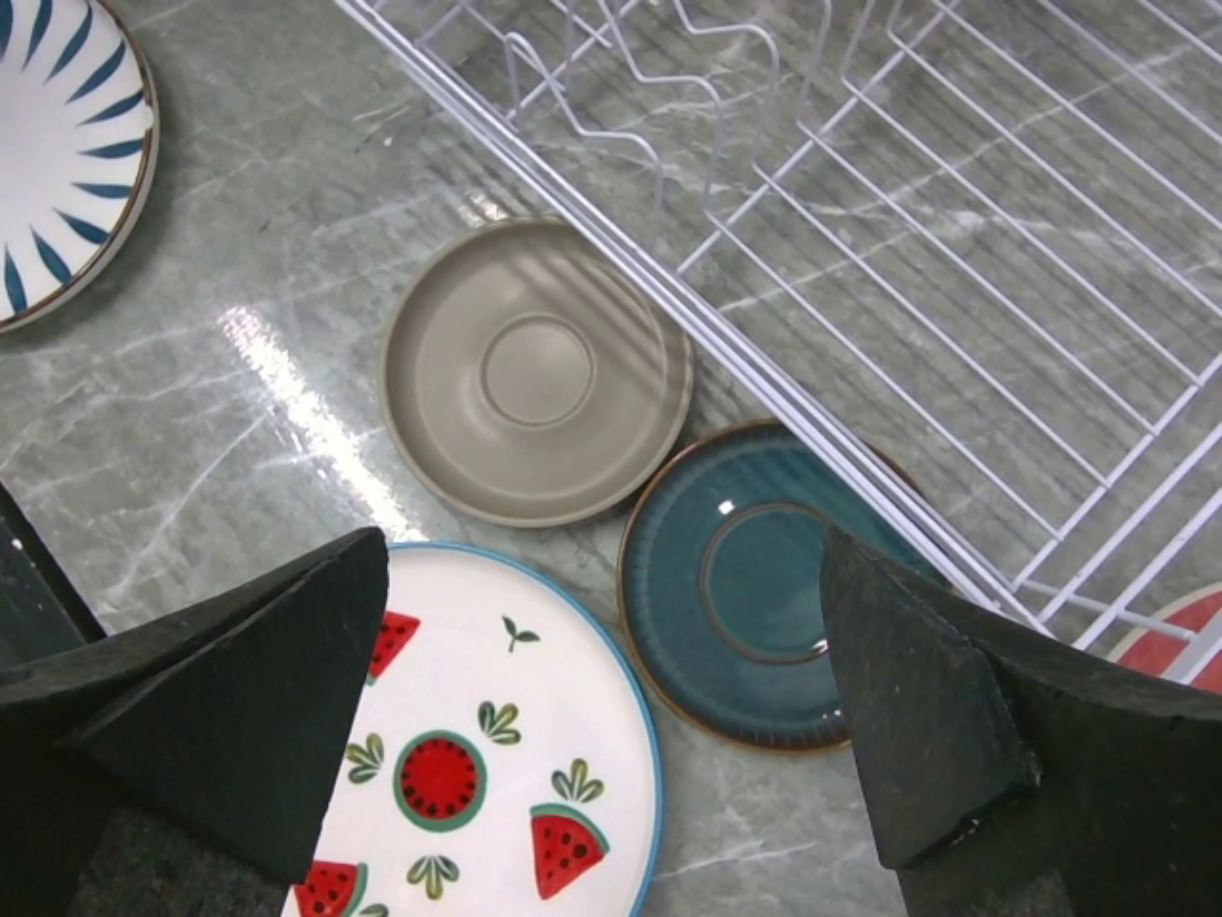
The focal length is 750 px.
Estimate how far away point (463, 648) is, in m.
0.331
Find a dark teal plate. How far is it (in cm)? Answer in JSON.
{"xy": [722, 539], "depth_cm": 33.1}
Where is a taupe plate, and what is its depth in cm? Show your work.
Location: (537, 383)
Endpoints: (417, 279), (637, 485)
Span in the image = √((637 − 417)² + (485 − 279)²) = 301 px
Actual span ≈ 14.1 cm
Distance = focal length × actual span ÷ span in the image = 750 × 14.1 ÷ 301 = 35.1 cm
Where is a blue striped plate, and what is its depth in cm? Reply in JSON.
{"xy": [79, 100], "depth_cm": 38.3}
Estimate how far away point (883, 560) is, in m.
0.121
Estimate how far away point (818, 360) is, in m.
0.345
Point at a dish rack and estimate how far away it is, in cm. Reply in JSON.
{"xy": [930, 218], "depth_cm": 35.0}
